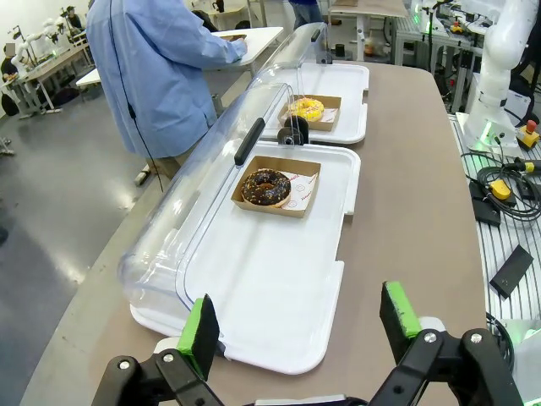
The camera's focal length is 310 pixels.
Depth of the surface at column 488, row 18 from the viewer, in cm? Close to 151.3 cm.
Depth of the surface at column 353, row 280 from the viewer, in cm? Close to 45.2 cm.
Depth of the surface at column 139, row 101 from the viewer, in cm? Close to 76.0 cm.
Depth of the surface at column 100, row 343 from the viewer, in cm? Close to 41.0 cm.
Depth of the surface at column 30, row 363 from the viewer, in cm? Close to 121.3 cm.
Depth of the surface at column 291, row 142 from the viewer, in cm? Close to 64.2 cm.
